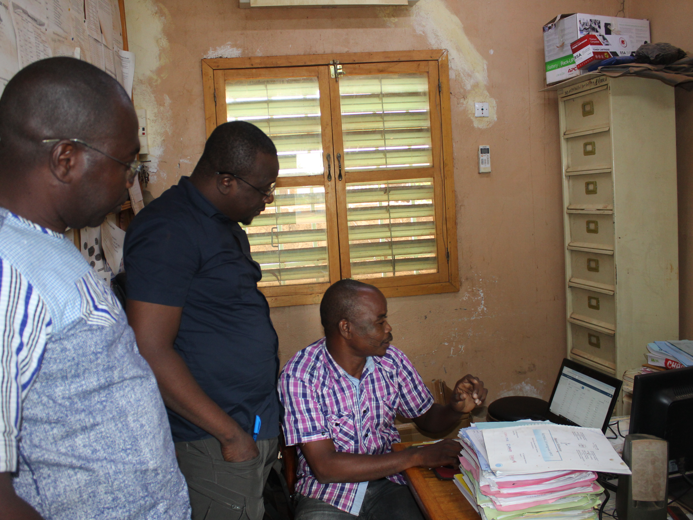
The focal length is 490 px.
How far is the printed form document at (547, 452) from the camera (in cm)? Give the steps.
Endpoints: (485, 448), (614, 449)
Actual span ≈ 32.8 cm
Span in the image = √((614 − 485)² + (449 − 448)²) = 129 px
Distance = focal length × actual span ÷ span in the image = 490 × 32.8 ÷ 129 = 124.6 cm
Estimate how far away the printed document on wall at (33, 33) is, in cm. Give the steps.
Endpoints: (25, 0), (36, 61)
Actual span ≈ 20.4 cm
Span in the image = √((36 − 25)² + (61 − 0)²) = 62 px
Distance = focal length × actual span ÷ span in the image = 490 × 20.4 ÷ 62 = 161.2 cm
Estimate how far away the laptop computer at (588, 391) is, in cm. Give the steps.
Endpoints: (553, 387), (613, 408)
Actual span ≈ 21.8 cm
Span in the image = √((613 − 553)² + (408 − 387)²) = 64 px
Distance = focal length × actual span ÷ span in the image = 490 × 21.8 ÷ 64 = 166.9 cm
